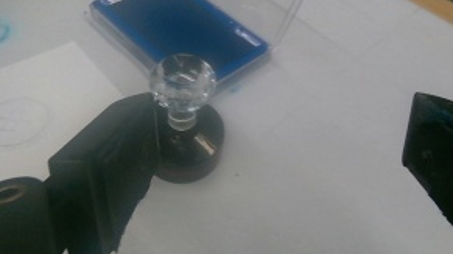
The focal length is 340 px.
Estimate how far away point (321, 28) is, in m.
0.341
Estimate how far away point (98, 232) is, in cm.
6.7
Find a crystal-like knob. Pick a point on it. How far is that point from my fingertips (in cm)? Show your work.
Where the fingertips would meet: pixel (281, 128), depth ≈ 11.2 cm
Crystal-like knob: pixel (182, 77), depth ≈ 17.3 cm
Forward = object depth - fingertip depth = 17.3 - 11.2 = 6.1 cm
Right of the fingertips ≈ -4.5 cm
Down from the fingertips ≈ -2.2 cm
Straight-line distance = √(forward² + right² + down²) = √(6.1² + (-4.5)² + (-2.2)²) = 7.9 cm
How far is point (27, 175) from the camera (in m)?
0.197
